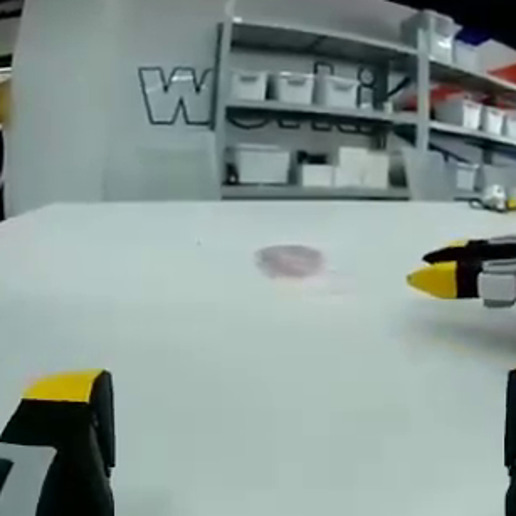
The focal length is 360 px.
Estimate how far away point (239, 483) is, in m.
0.119
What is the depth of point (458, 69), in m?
2.948
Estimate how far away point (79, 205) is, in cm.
90.1
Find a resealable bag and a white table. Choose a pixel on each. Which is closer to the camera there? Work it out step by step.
Resealable bag: pixel (289, 261), depth: about 44.9 cm
White table: pixel (269, 355), depth: about 23.2 cm
Comparison: 23.2 < 44.9
Closer to the camera: white table
